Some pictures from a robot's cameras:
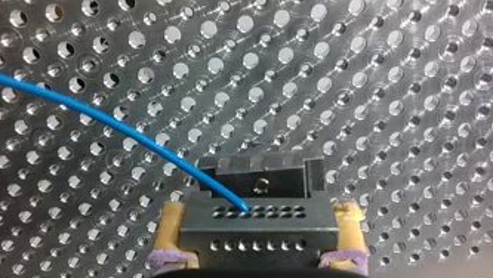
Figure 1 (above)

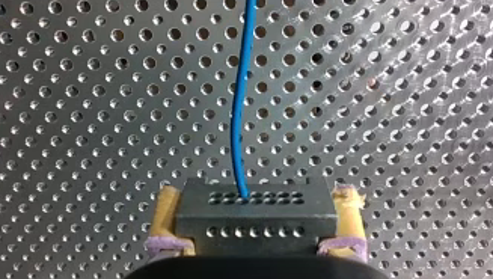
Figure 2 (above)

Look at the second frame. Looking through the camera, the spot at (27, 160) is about 36 centimetres away.
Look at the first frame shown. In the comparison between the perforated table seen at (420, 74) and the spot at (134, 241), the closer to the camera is the perforated table seen at (420, 74).
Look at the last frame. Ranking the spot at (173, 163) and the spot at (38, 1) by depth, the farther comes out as the spot at (173, 163).
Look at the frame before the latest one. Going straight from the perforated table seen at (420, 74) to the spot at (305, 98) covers 7 centimetres.
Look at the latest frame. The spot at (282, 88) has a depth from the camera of 33 centimetres.
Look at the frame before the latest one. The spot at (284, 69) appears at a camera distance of 25 centimetres.
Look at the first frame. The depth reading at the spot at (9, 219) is 29 centimetres.
